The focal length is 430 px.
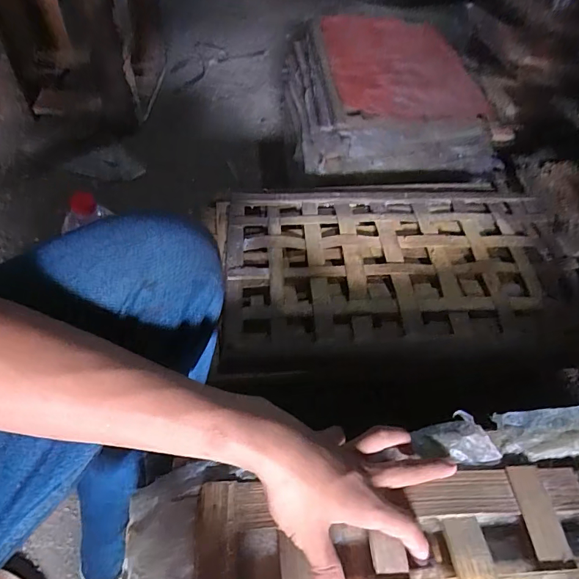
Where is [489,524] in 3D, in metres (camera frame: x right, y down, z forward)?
(0.160, 0.188, 0.343)

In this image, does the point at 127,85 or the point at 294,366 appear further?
the point at 127,85

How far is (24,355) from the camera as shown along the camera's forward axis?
0.244 metres

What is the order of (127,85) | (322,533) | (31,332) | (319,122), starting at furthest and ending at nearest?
(127,85) > (319,122) > (322,533) > (31,332)

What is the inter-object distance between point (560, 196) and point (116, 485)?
945mm

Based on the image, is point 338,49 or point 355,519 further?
point 338,49

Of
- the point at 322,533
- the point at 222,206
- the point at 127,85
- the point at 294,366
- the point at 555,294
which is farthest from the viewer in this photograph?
the point at 127,85

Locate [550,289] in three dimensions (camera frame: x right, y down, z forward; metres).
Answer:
(0.389, 0.000, 0.639)

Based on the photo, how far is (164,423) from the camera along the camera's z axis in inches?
10.26

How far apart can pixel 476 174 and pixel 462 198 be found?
0.584 feet

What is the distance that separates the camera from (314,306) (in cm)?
62.7

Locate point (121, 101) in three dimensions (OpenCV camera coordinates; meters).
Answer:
(-0.482, -0.539, 1.228)

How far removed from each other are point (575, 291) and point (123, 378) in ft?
2.116

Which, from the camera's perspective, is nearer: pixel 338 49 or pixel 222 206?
pixel 222 206

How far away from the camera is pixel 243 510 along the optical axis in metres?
0.343

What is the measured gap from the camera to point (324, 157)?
0.866 meters

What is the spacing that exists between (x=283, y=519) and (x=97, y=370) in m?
0.156

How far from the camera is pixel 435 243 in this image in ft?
2.278

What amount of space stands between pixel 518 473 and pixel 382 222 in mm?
456

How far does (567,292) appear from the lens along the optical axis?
635 millimetres

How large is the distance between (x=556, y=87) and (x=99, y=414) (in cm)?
104.6

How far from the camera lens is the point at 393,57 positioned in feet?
2.989

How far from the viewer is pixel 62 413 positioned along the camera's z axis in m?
0.250
